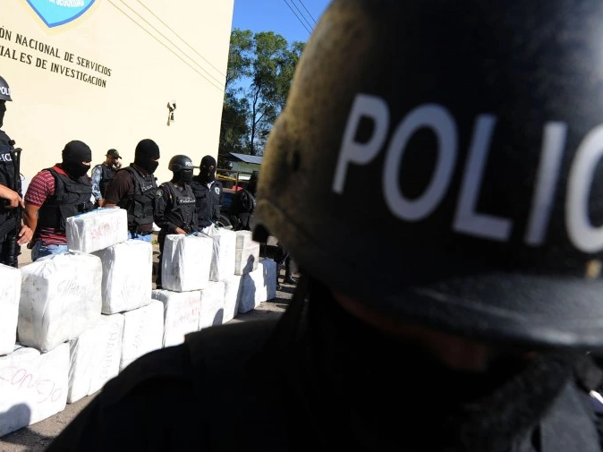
- From this vantage point, how far off is the rifle at 17,209?
- Estimated at 3.574 m.
- Please determine how far apart the rifle at 17,209 and the spot at pixel 462,411 are.
- Looks like 3.186 m.
- What's the distance to the spot at pixel 308,421 from the camera position?
- I'd estimate 1.142 m.
- Let me know the depth of the spot at pixel 462,411.
- Somewhere near 1.089 m.
- Quick one: depth of the spot at pixel 483,149?
- The depth is 1.054 m.
- From the camera, how far is the spot at pixel 585,304?
- It's about 1.080 m away.
